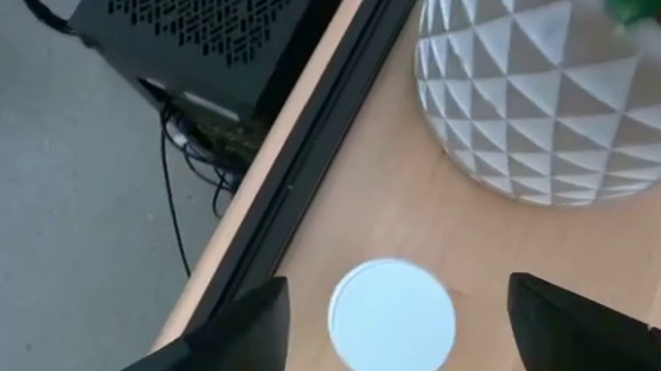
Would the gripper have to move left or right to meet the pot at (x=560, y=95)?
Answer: right
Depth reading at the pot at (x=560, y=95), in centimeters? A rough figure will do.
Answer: 12 cm
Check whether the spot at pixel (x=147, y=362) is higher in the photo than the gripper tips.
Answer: no
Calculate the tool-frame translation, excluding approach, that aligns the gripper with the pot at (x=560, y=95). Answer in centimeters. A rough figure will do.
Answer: right 4 cm and up 4 cm
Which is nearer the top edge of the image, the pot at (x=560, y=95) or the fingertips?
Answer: the pot at (x=560, y=95)
